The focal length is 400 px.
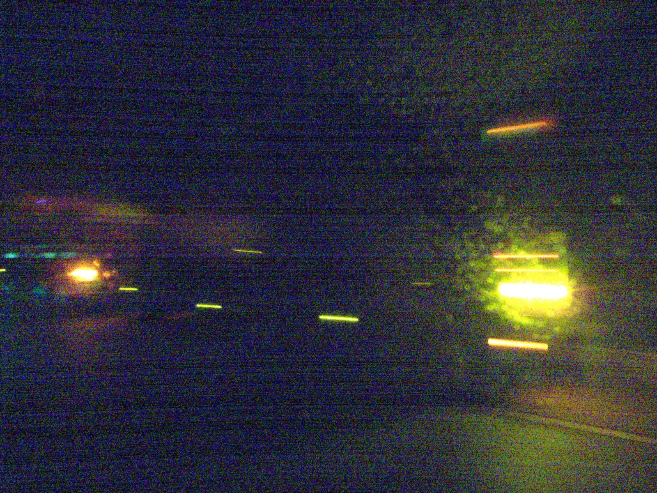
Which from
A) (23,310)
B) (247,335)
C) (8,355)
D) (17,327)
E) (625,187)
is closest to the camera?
(8,355)

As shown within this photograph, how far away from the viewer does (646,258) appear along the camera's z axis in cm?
1127

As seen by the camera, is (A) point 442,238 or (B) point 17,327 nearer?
(A) point 442,238

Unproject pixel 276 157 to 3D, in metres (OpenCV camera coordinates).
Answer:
(-0.87, -1.45, 6.88)

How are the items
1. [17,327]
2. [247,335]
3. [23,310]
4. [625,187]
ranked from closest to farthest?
[247,335] → [17,327] → [23,310] → [625,187]

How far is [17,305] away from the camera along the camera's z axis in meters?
12.7

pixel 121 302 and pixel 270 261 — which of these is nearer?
pixel 270 261

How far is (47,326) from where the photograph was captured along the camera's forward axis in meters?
8.96

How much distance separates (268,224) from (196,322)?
410cm

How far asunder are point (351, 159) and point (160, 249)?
5.21 metres

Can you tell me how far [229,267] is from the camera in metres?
7.52

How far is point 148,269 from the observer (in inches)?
353

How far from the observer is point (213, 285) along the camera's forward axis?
8.91 m

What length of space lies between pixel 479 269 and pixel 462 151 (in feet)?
6.98

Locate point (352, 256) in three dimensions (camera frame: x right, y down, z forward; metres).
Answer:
(0.37, 0.15, 6.01)

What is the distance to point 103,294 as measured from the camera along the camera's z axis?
10310mm

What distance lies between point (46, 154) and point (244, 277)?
6731cm

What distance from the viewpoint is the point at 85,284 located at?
409 inches

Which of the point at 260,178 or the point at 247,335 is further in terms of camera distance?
the point at 247,335

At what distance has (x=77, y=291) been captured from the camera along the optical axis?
424 inches

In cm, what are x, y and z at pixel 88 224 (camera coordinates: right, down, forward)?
(-597, -53, 1021)

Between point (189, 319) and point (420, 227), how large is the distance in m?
6.90

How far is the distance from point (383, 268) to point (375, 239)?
1.26 ft
